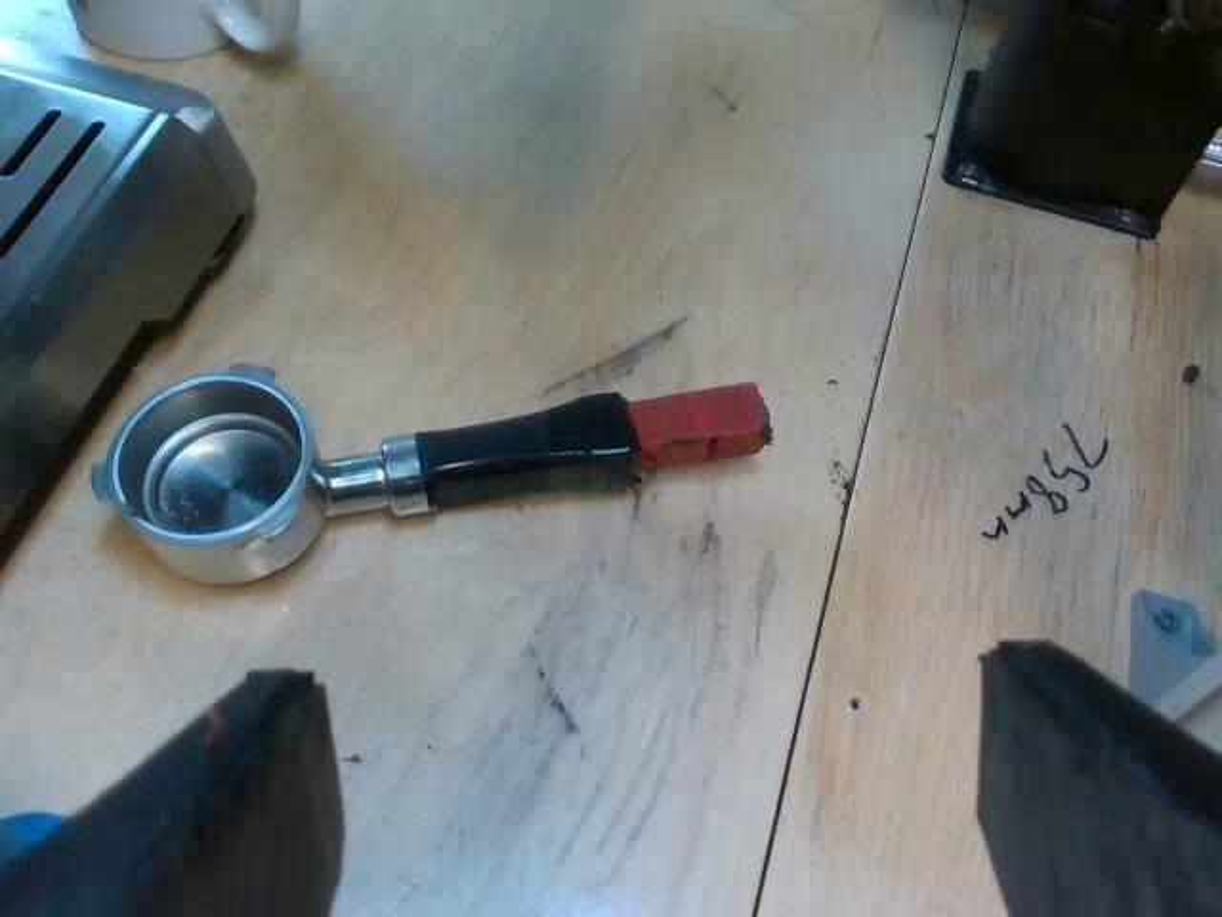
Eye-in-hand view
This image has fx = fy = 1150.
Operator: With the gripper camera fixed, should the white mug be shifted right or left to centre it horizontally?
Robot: right
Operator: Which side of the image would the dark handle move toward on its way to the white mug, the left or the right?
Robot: left
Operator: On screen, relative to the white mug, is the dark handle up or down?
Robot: down
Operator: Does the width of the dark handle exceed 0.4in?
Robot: yes
